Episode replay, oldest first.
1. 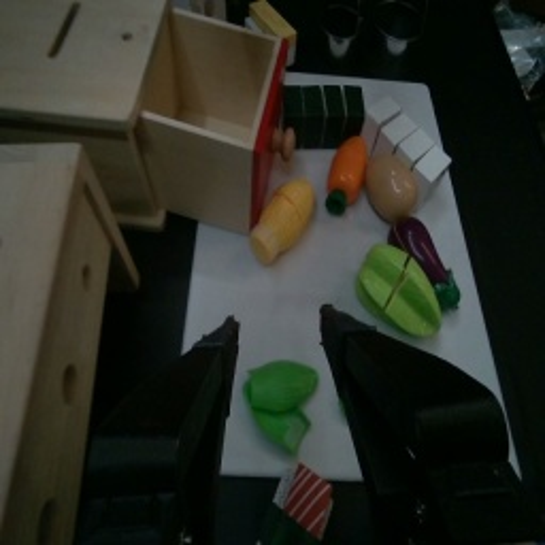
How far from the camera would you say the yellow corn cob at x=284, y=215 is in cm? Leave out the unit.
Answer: 30.7
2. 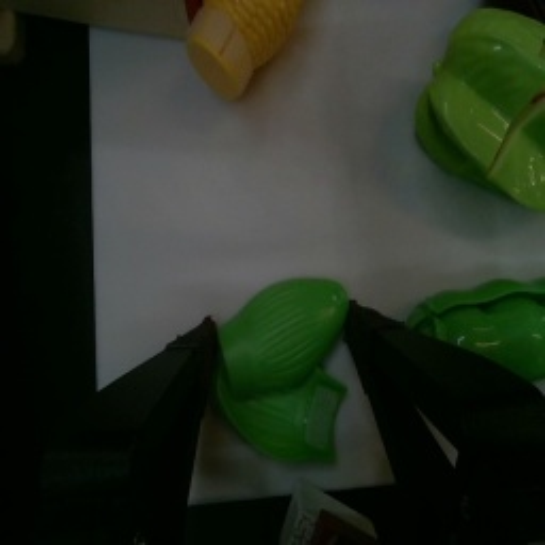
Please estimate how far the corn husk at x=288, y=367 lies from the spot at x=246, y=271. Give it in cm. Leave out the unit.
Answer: 4.1
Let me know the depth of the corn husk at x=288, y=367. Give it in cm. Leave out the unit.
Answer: 13.1
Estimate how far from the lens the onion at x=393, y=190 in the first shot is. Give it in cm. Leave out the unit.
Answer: 32.2
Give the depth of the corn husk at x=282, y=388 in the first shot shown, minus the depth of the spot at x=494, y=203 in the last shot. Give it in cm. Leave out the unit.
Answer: 10.1
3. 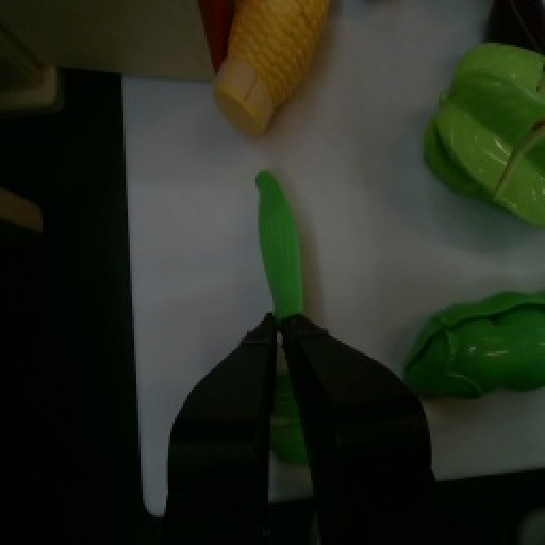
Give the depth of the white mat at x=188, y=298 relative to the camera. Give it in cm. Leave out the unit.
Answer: 16.9
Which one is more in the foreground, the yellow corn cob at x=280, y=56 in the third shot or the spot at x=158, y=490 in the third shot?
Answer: yellow corn cob at x=280, y=56 in the third shot
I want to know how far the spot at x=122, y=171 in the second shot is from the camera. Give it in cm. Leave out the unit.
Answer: 15.7
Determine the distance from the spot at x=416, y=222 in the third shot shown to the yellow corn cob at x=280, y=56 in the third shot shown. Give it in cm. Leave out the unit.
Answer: 8.9
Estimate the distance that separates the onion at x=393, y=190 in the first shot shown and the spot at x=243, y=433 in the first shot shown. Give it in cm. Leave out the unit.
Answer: 21.6
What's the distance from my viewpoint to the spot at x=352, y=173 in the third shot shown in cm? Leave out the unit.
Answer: 16.9
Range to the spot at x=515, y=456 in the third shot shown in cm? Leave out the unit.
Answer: 16.0
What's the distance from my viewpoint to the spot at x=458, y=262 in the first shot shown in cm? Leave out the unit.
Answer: 33.2
